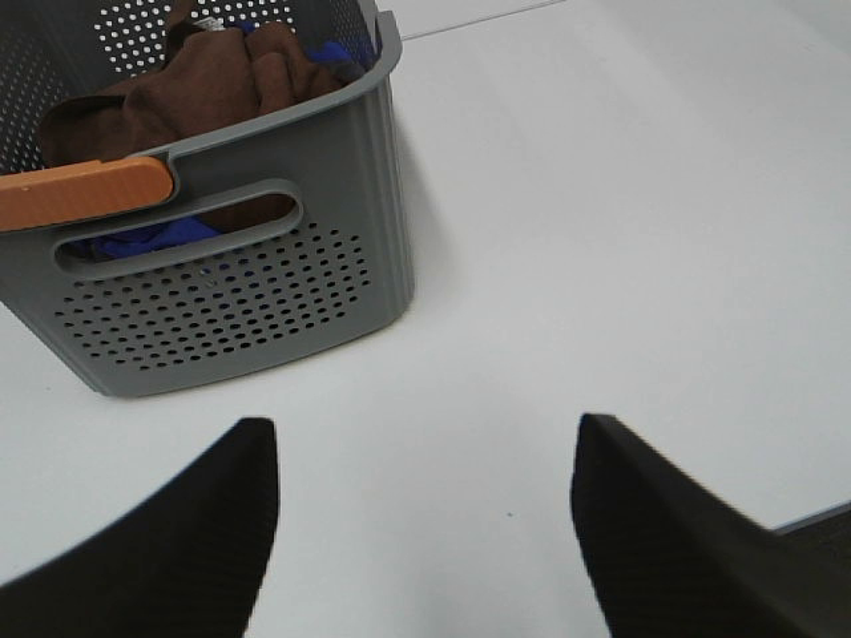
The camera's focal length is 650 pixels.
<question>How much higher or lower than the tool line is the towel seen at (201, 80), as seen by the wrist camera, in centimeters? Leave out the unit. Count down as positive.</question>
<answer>-4.8</answer>
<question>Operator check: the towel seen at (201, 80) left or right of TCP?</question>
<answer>left</answer>
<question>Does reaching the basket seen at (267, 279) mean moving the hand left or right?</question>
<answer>left</answer>
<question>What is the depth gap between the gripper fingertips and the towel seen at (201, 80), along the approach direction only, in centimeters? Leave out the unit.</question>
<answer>34.0</answer>
